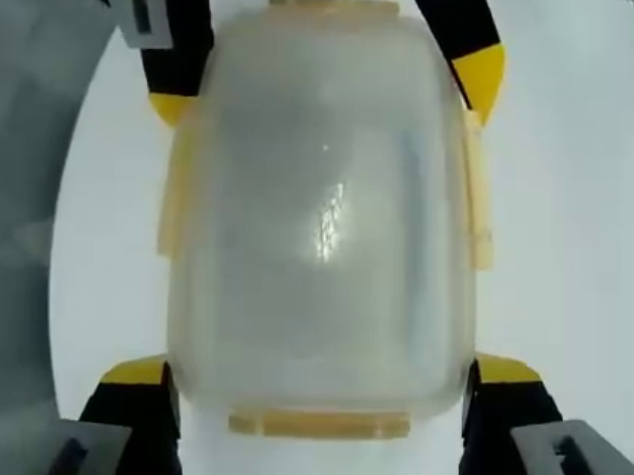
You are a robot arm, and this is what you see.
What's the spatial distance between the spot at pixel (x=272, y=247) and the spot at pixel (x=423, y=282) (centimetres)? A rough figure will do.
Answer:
Just about 7 centimetres.
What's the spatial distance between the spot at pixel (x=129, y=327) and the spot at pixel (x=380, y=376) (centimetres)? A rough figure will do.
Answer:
Just about 15 centimetres.
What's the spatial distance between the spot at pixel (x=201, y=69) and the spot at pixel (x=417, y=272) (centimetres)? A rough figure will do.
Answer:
Just about 13 centimetres.
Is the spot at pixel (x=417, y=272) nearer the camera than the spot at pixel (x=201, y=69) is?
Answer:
no
